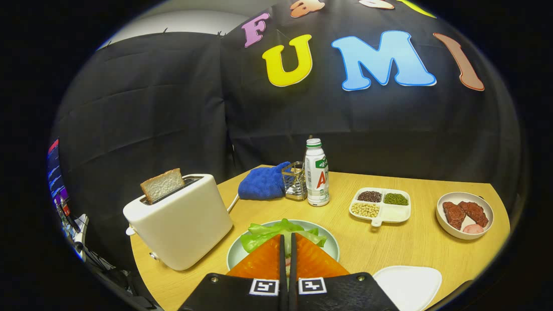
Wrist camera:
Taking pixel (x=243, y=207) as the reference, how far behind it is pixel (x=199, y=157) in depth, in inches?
21.1 inches.
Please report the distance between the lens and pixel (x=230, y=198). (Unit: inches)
21.7 inches.
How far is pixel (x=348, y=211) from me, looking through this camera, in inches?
14.5 inches.
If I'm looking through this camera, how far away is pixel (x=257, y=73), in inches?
32.7 inches.
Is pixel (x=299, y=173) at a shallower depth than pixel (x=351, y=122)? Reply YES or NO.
YES.
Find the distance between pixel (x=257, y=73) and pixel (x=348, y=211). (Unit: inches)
35.1 inches.
